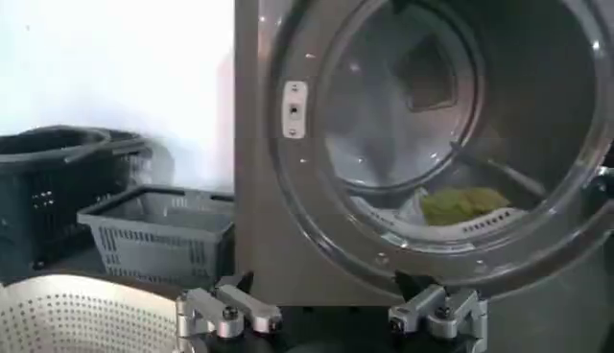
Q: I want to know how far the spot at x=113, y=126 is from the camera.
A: 72.7 cm
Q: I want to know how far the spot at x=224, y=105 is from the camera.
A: 68.1 cm
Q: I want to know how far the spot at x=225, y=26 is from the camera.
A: 62.6 cm
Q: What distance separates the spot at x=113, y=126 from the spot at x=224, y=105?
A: 27.7 cm
